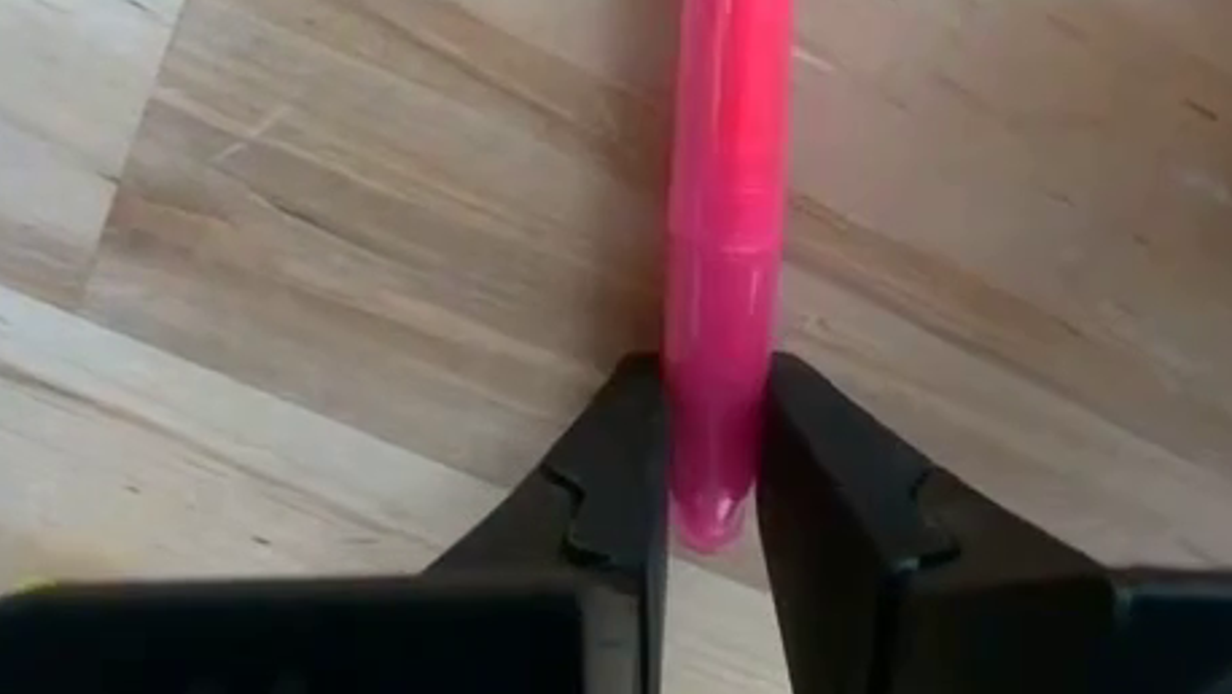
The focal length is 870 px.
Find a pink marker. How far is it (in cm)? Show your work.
Location: (733, 82)
Edges: (675, 149), (783, 154)
Span in the image = sqrt((783 - 675)^2 + (154 - 149)^2) = 108 px
Actual span ≈ 1.1 cm
Distance from the camera = focal length * actual span / span in the image = 870 * 1.1 / 108 = 8.9 cm
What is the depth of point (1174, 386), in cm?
11.0
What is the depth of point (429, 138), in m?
0.09
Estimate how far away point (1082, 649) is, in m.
0.04
